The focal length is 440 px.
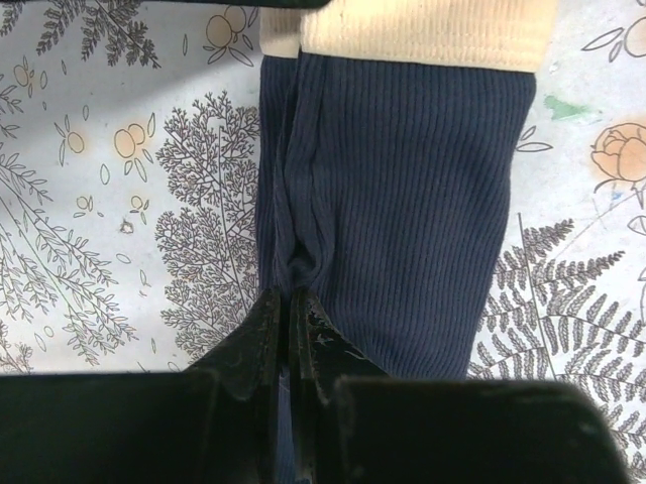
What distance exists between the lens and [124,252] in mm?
191

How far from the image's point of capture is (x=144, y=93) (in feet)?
0.534

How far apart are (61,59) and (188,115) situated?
0.190ft

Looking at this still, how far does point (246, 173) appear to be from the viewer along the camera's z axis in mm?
165

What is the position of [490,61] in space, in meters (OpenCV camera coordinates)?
(0.045, -0.049, 0.119)

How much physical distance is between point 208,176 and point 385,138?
7.5 cm

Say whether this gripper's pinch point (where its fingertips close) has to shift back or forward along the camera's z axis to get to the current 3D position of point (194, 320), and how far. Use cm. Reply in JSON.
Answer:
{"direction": "forward", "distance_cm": 4.7}

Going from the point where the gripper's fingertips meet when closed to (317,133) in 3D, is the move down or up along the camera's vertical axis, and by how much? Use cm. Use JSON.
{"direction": "up", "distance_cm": 5.4}

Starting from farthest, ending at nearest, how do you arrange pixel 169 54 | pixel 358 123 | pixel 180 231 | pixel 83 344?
pixel 83 344 > pixel 180 231 > pixel 169 54 > pixel 358 123

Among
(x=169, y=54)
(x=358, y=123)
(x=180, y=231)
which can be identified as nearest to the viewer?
(x=358, y=123)

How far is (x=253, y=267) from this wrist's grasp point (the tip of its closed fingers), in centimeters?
3.7

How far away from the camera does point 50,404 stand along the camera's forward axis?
30 millimetres

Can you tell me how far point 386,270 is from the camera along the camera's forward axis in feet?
0.485

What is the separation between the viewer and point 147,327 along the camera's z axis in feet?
0.668

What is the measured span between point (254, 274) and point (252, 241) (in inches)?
0.59

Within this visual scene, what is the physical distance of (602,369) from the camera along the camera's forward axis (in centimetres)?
16.2

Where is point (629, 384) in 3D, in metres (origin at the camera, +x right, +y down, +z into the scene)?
(0.111, 0.052, 0.162)

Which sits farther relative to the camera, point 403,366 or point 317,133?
point 403,366

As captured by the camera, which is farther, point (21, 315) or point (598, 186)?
point (21, 315)

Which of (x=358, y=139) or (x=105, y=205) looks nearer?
(x=358, y=139)

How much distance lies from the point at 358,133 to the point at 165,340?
13.8cm

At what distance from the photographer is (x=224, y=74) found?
0.505 ft

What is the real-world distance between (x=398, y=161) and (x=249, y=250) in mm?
74

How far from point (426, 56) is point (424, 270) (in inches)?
2.58

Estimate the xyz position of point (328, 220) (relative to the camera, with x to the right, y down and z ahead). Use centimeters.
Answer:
(0.2, -0.7, 14.4)

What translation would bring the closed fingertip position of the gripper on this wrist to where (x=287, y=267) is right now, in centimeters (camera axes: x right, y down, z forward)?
(-0.2, -1.1, 0.0)

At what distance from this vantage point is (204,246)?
0.180m
